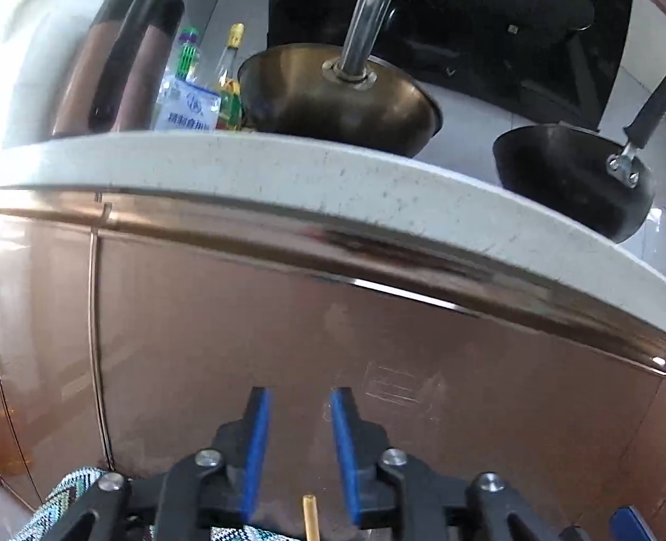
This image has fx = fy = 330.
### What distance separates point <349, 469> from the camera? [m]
0.076

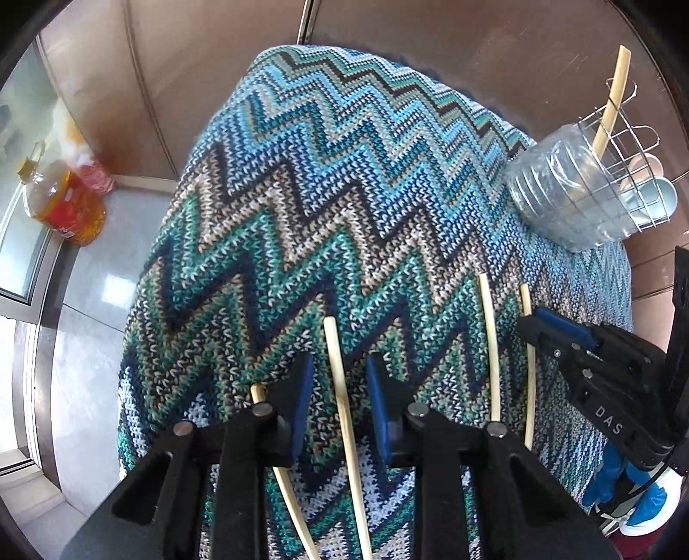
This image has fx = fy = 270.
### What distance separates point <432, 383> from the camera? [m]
0.131

